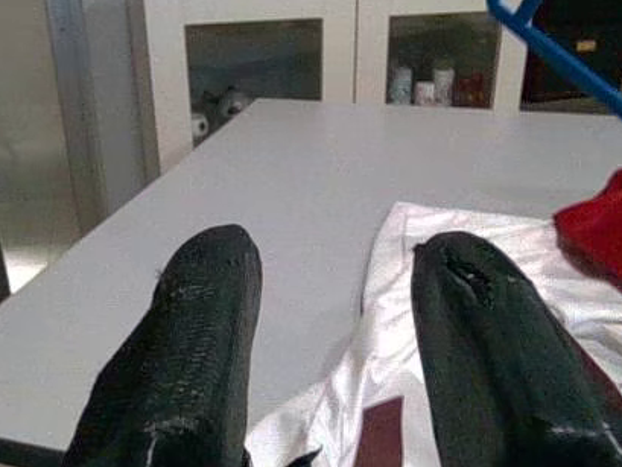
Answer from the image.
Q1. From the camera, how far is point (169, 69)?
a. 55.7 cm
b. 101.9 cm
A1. b

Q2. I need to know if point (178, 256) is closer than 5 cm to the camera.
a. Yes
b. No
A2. b

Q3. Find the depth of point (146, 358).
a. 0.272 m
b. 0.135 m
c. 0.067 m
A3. c

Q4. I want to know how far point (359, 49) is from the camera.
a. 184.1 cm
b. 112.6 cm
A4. b

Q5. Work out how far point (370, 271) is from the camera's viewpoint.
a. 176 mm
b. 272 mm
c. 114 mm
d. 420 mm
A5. d

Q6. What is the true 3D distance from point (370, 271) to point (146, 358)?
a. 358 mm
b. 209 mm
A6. a

